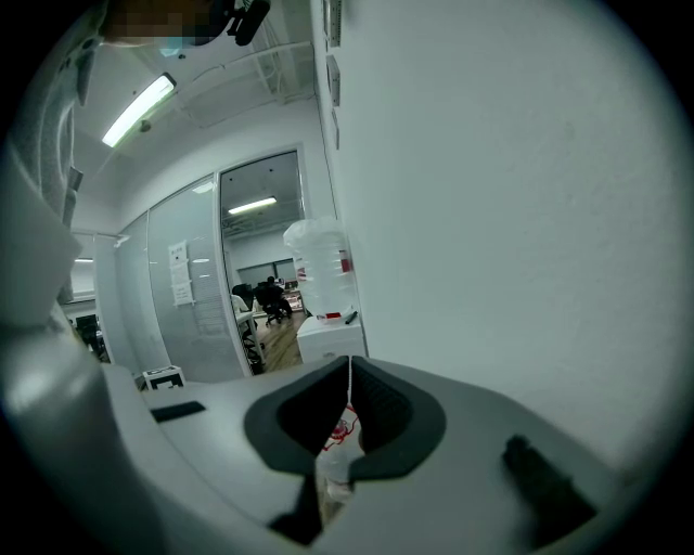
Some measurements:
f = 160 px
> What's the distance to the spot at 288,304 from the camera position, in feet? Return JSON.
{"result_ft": 14}
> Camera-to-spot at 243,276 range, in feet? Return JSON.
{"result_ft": 13}
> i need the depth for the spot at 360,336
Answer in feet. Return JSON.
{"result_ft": 2}
